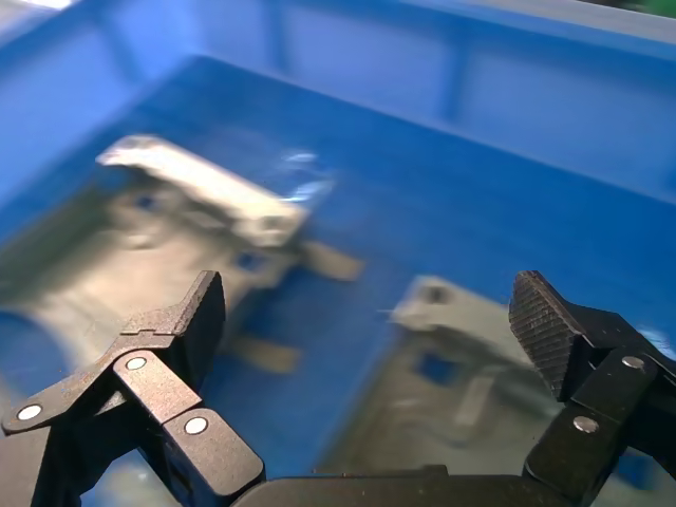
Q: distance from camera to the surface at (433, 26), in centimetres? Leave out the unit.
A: 22.5
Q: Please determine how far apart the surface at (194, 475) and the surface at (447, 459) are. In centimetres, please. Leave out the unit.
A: 12.0
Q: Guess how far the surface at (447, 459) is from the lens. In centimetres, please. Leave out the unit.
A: 16.7
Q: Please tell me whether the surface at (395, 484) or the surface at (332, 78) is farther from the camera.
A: surface at (332, 78)
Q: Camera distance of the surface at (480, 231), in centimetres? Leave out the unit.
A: 22.8
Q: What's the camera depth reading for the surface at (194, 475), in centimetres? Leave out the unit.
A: 7.3
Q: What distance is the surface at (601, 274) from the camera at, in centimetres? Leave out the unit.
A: 21.0
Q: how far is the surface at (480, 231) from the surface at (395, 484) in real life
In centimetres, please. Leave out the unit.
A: 18.0
